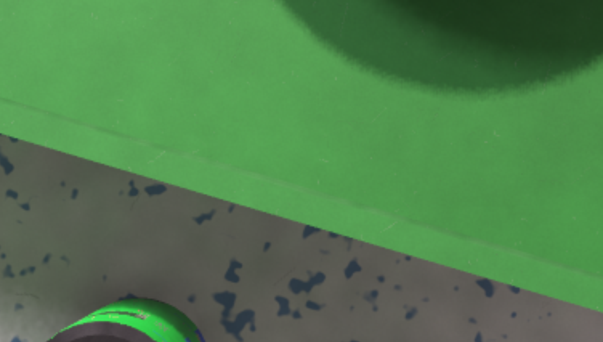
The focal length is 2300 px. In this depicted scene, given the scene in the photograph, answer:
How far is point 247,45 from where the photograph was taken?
0.847 meters

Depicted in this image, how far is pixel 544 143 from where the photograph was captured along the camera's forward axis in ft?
2.770

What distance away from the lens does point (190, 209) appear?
33.48 inches

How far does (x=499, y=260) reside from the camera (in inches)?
28.66

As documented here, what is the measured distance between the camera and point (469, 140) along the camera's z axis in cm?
84.5

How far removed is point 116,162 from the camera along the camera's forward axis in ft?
2.398
